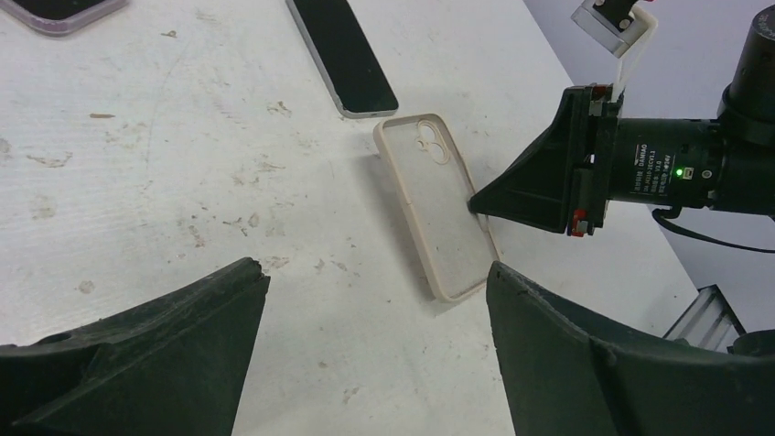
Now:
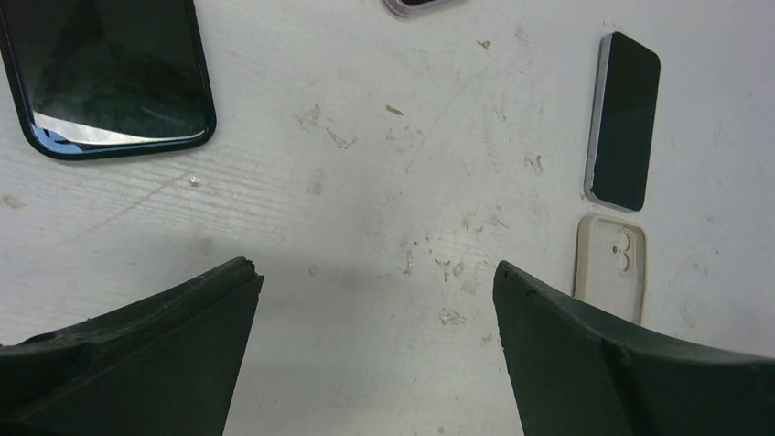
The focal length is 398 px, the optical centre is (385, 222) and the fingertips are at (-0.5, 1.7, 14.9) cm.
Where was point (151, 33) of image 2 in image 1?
out of view
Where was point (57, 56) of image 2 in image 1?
out of view
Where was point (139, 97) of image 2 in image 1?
out of view
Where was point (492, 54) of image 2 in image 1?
[184, 39]
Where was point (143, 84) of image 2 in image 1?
out of view
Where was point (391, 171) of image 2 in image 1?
[128, 167]
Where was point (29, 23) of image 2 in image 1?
out of view
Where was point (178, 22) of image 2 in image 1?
out of view
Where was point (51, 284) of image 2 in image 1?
out of view
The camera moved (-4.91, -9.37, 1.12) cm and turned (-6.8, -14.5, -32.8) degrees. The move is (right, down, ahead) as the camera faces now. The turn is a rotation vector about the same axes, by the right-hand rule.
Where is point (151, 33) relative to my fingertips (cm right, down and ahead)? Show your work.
In image 1: out of view, so can't triangulate
Estimated depth ≈ 18.1 cm
Right of the camera ≈ -10.8 cm
Down from the camera ≈ -8.7 cm
Offset = (right, down, depth) − fingertips = (-10.8, -8.7, 18.1) − (-0.5, 1.7, 14.9) = (-10.3, -10.4, 3.2) cm
If I closed now, would that point be between the fingertips? no
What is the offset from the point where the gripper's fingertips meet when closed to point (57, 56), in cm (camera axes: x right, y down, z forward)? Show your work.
In image 1: out of view, so can't triangulate
Estimated depth ≈ 16.5 cm
Right of the camera ≈ -13.9 cm
Down from the camera ≈ -7.0 cm
Offset = (right, down, depth) − fingertips = (-13.9, -7.0, 16.5) − (-0.5, 1.7, 14.9) = (-13.4, -8.7, 1.6) cm
If I closed now, would that point be between the fingertips? no
